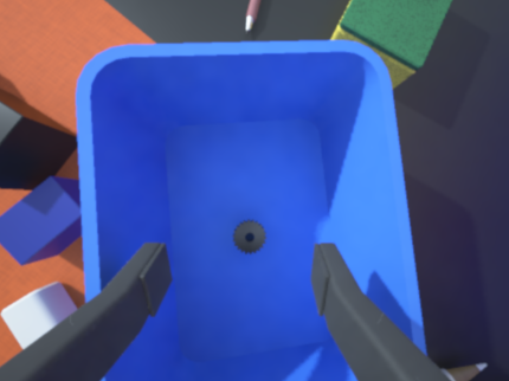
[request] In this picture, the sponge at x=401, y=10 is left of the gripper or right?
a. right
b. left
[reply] a
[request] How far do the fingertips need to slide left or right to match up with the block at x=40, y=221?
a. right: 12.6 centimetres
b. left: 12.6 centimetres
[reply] b
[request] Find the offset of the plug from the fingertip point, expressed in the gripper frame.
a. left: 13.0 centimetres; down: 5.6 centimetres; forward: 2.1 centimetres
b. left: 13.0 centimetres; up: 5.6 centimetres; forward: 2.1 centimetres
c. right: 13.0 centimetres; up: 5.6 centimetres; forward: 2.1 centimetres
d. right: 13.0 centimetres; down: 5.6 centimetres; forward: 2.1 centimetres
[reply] a
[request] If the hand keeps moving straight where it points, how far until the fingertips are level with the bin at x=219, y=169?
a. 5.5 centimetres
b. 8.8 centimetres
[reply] b
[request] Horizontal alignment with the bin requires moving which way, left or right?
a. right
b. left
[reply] b
